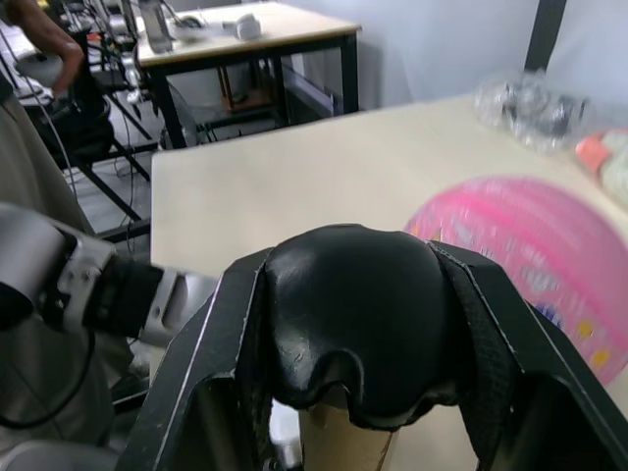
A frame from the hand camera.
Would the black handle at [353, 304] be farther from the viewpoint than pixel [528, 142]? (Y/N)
N.
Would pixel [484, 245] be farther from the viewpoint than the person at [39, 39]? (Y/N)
N.
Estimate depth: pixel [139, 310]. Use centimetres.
28.8 centimetres from the camera.
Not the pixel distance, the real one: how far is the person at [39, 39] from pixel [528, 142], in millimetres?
I get 820 millimetres.
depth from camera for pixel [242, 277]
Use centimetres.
Around 7.4 centimetres.
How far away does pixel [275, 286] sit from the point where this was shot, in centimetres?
7.4 centimetres from the camera.
